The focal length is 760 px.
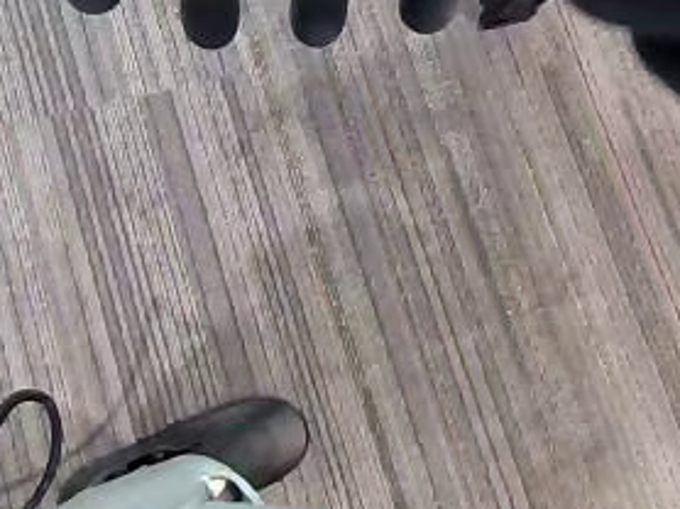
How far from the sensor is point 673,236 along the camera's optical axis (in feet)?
2.234

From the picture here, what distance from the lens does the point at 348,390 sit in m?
0.598

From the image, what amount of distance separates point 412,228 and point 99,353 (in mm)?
266

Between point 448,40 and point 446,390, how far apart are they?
0.298 m

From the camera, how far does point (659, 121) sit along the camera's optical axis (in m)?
0.696

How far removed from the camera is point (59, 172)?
22.55 inches

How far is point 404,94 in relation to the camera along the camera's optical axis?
64.6cm

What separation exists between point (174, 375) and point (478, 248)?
26.5 centimetres

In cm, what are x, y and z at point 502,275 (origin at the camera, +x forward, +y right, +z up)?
(64.1, 13.2, -1.7)

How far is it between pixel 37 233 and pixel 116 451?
17.3 cm

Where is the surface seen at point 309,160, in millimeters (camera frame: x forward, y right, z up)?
(619, -25, 76)

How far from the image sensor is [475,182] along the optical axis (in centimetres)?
64.8

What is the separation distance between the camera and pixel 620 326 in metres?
0.659

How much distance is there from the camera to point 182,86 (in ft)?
1.992

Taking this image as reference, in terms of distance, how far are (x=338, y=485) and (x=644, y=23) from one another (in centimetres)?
54.7

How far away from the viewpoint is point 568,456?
0.634m

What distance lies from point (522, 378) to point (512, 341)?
29mm

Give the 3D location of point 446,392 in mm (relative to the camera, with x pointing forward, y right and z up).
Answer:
(616, 82, -108)
